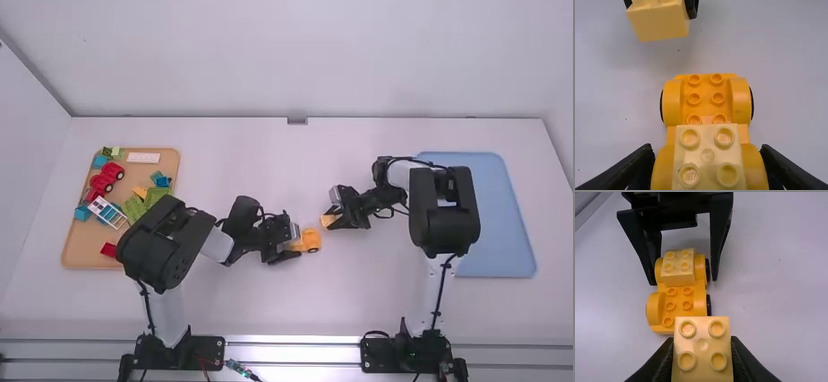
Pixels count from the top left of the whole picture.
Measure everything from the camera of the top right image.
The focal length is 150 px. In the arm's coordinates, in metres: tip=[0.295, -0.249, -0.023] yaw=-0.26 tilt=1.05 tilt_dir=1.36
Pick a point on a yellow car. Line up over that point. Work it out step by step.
Yellow car: at (705, 95)
Spot straight below the gripper: (705, 152)
Gap right in the image ≈ 0.001 m
Gap up in the image ≈ 0.034 m
Image right, in the arm's axes = (cos(yaw), sin(yaw)) = (cos(-0.26), sin(-0.26)) = (0.966, -0.257)
Image up, in the arm's axes = (-sin(yaw), cos(yaw)) = (0.257, 0.966)
Move = gap right × image right + gap up × image up = 0.001 × (0.966, -0.257) + 0.034 × (0.257, 0.966) = (0.010, 0.033) m
Goal = tip + move = (0.295, -0.249) + (0.010, 0.033) = (0.305, -0.216) m
Distance to move = √(0.010² + 0.033²) = 0.034 m
Already lined up (within 0.02 m)? 0.034 ≥ 0.02, so no
